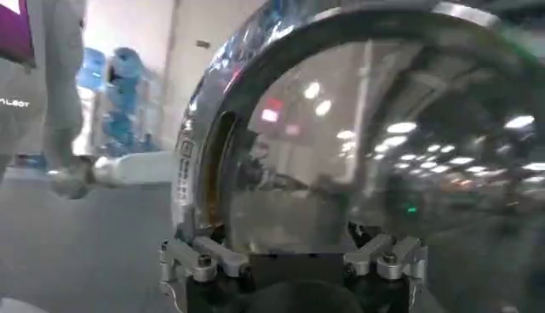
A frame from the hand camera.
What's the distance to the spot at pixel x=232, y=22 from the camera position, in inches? 127.9 in
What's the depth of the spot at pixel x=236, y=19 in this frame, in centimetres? 325.1 cm
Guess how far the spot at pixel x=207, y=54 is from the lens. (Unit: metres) 3.253 m
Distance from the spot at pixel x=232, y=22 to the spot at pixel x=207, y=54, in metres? 0.469 m
